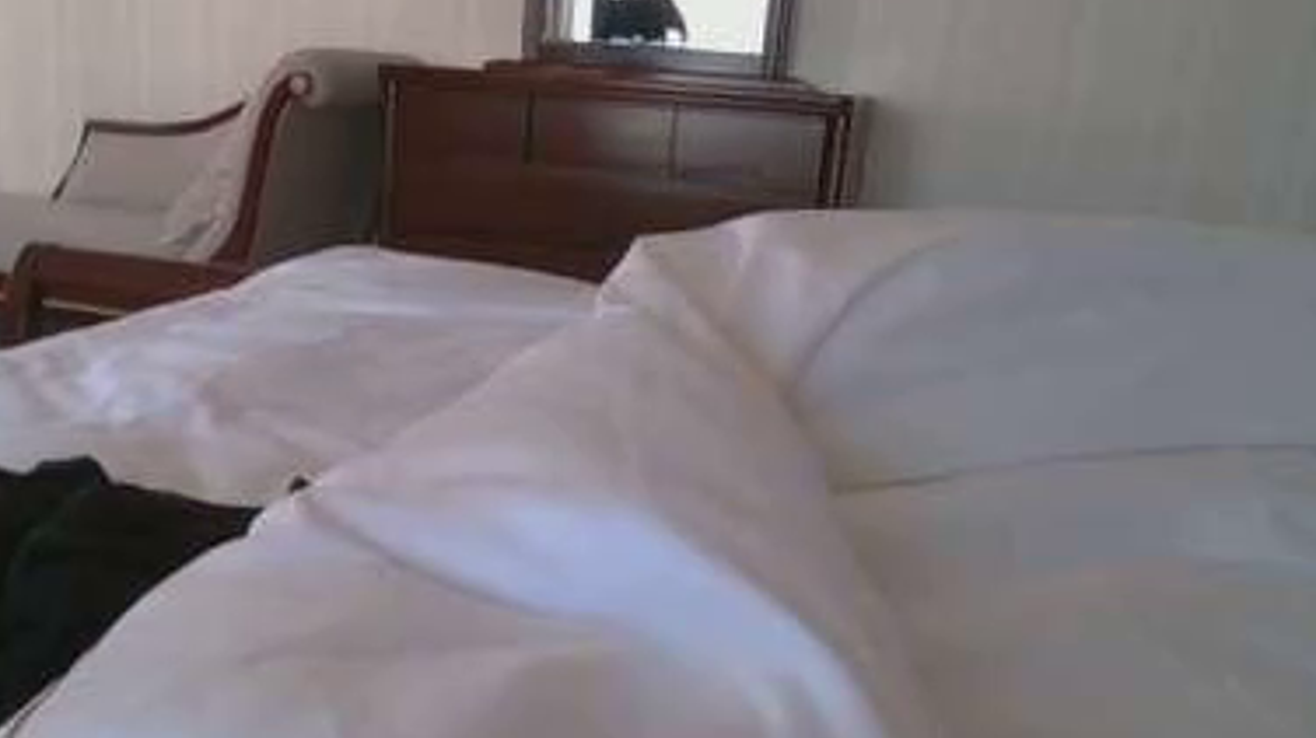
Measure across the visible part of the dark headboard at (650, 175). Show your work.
True size ~ 115.2 cm
Endpoints: (385, 162), (853, 186)
Size in the image = sqrt((853 - 385)**2 + (186 - 162)**2) = 469 px
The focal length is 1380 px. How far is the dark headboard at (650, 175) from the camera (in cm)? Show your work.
Depth = focal length * true size / size in the image = 1380 * 115.2 / 469 = 339.0 cm
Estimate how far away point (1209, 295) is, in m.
0.59
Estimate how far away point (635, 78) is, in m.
3.25
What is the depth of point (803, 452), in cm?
44.0
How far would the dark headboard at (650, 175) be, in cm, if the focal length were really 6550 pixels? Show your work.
Depth = focal length * true size / size in the image = 6550 * 115.2 / 469 = 1608.9 cm
